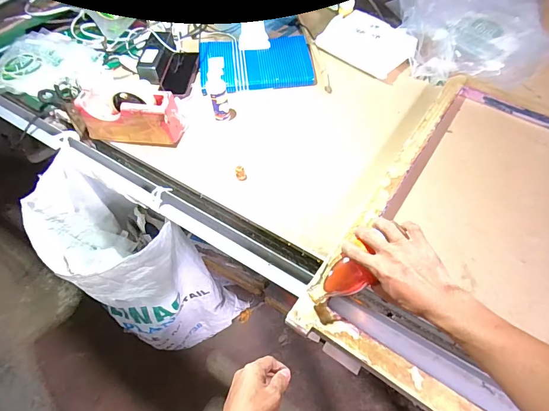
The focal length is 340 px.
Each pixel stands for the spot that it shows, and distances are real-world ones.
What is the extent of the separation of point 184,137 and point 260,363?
52.8 centimetres

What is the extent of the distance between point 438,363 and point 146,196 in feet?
2.038

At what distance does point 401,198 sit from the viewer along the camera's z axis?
661 mm

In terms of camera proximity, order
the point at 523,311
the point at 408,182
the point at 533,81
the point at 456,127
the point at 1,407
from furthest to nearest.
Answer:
the point at 1,407 → the point at 533,81 → the point at 456,127 → the point at 408,182 → the point at 523,311

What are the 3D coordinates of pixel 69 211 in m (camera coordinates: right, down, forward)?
(-0.529, 0.016, 0.886)

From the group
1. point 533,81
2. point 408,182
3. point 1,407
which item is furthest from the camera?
point 1,407

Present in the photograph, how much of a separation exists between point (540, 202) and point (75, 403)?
156.7 cm

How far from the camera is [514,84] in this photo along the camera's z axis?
2.812 feet

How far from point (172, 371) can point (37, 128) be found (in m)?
0.971

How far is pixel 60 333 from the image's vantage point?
1387 millimetres

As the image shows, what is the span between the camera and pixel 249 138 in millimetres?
822

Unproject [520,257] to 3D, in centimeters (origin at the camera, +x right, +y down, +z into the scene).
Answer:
(43.5, 9.2, 60.8)

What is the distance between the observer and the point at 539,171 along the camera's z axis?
27.84 inches

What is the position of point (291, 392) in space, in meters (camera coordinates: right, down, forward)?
(0.062, 0.689, 1.264)

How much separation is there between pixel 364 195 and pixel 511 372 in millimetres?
380

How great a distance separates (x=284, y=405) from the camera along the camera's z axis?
124.6 centimetres

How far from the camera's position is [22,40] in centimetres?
100.8

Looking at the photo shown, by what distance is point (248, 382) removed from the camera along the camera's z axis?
0.453 meters

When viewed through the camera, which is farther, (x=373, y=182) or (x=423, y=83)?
(x=423, y=83)

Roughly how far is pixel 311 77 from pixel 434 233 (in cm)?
47.6

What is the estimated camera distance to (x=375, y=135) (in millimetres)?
809

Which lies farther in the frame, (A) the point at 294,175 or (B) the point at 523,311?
(A) the point at 294,175

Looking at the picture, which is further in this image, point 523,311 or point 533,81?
point 533,81
